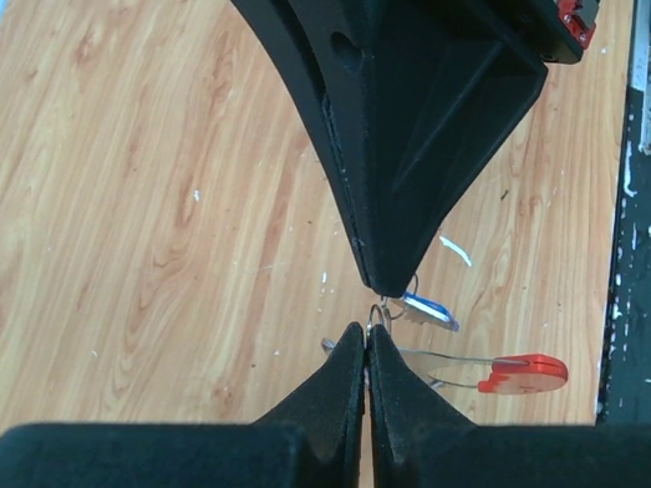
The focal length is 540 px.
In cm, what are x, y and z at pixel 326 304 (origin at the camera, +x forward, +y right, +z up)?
(42.6, 0.2, -4.8)

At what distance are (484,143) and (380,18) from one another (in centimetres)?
5.7

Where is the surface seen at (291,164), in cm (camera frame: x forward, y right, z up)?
(48.0, -2.8, 6.9)

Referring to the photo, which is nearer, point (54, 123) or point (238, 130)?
point (238, 130)

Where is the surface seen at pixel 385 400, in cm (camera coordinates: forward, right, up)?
(8.8, 1.0, -2.6)

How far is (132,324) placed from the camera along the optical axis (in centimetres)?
48.1

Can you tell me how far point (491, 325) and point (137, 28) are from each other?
1.611ft

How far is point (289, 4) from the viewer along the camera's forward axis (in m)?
0.122

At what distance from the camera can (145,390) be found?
1.495 feet

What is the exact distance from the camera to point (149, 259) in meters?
0.498

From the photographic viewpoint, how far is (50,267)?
1.754 ft

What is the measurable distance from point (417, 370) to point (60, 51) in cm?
54.0

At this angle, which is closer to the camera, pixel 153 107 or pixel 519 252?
pixel 519 252

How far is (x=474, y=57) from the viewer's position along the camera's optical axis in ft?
0.444

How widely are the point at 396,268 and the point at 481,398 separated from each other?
0.248 meters

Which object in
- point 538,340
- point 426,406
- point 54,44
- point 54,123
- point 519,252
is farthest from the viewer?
point 54,44

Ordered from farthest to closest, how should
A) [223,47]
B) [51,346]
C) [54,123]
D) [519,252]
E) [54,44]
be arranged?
[54,44], [54,123], [223,47], [51,346], [519,252]

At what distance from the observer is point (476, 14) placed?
0.123 m

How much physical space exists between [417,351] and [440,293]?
0.159ft

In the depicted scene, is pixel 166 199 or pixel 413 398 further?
pixel 166 199

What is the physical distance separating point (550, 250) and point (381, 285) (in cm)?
26.9

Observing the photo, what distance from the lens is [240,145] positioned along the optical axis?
507 mm

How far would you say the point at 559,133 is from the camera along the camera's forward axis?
408 millimetres
